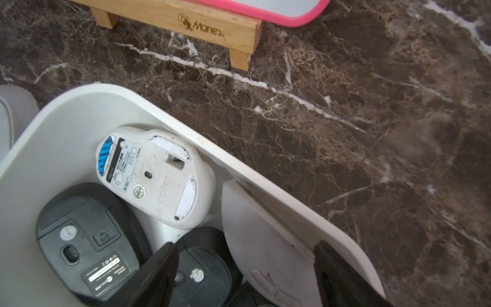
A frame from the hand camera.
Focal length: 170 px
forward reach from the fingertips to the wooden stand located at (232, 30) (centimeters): 8.9
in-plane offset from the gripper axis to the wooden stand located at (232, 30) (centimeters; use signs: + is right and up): (-0.9, 10.7)
